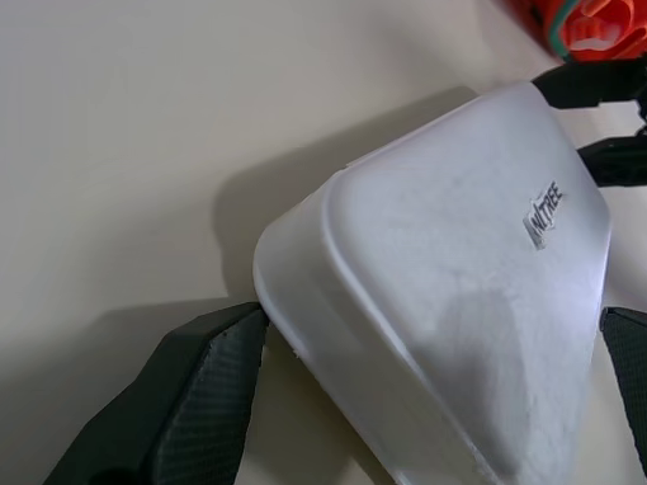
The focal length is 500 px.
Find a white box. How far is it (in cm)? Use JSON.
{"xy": [439, 302], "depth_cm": 9.4}
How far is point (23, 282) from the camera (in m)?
0.077
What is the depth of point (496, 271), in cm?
11.4
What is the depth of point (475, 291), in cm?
10.4
